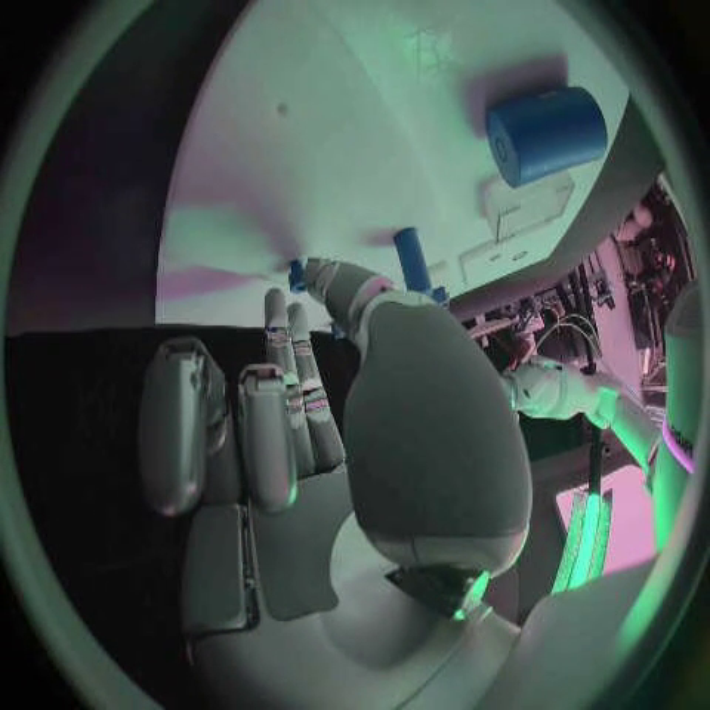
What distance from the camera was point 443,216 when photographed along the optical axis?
0.409 feet

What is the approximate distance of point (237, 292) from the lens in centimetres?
14.7

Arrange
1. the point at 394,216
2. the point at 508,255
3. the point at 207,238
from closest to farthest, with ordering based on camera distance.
the point at 207,238 → the point at 394,216 → the point at 508,255

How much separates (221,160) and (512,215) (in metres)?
0.170

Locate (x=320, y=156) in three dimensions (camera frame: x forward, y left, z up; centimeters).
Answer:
(7.0, 1.3, 7.0)

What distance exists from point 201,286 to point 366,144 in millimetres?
134

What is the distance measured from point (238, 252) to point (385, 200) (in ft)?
0.305

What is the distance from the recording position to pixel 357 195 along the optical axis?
0.096m

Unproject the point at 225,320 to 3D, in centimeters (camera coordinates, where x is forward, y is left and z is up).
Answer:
(18.6, 13.1, 2.9)

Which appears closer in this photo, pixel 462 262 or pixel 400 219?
pixel 400 219

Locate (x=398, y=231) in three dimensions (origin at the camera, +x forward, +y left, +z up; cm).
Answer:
(12.1, -3.3, 6.6)

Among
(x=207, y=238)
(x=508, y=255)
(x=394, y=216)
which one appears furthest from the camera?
(x=508, y=255)

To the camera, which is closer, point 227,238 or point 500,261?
point 227,238

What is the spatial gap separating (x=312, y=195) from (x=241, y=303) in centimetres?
11.6

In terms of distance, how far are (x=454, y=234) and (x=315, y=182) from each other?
5.05 inches

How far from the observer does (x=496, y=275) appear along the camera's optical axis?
0.260 meters

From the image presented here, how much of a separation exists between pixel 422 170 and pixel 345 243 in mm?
64

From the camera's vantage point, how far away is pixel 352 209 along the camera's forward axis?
104 millimetres

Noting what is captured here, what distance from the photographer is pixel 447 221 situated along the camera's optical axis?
0.426 feet

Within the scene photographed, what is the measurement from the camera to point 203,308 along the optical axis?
15.0 cm

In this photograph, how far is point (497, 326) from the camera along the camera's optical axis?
1368mm

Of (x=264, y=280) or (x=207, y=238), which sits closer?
(x=207, y=238)

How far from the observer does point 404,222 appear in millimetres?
125
